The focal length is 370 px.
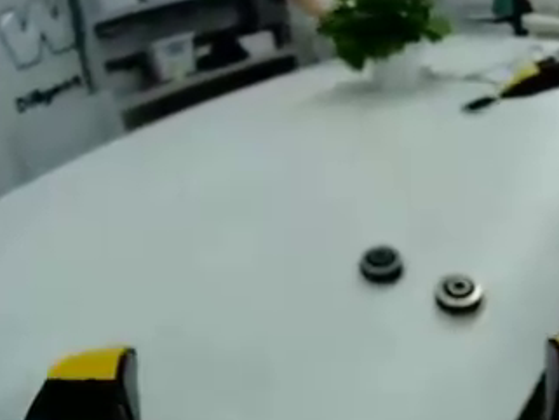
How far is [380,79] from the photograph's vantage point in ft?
3.073

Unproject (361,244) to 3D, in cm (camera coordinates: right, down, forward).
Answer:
(9.3, 4.0, 41.4)

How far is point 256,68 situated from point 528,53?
7.117 feet

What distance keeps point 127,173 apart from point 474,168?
0.709 m

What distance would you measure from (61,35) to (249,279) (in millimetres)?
2601

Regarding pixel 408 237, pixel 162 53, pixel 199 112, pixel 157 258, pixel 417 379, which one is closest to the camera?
pixel 417 379

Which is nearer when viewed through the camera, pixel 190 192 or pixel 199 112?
pixel 190 192

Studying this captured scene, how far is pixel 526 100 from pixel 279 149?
58.8 cm

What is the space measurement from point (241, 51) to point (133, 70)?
0.842 meters

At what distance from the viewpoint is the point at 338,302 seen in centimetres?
34.8

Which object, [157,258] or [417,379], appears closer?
[417,379]

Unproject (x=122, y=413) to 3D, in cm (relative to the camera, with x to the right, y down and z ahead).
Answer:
(-4.2, 5.2, 7.9)

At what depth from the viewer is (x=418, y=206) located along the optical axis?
0.449 metres

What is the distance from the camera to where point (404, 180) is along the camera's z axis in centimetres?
51.2

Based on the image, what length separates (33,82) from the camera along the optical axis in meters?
2.074

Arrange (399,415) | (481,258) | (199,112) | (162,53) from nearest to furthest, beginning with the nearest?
(399,415) < (481,258) < (199,112) < (162,53)

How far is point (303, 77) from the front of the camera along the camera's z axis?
1296 mm

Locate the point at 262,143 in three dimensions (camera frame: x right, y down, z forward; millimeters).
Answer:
(-38, -138, 771)

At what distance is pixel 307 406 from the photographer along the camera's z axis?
0.846ft

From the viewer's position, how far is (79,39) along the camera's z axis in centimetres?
215.5

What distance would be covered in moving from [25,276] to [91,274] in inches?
6.17

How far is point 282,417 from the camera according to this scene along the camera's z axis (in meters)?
0.254

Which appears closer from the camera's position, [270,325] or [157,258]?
[270,325]
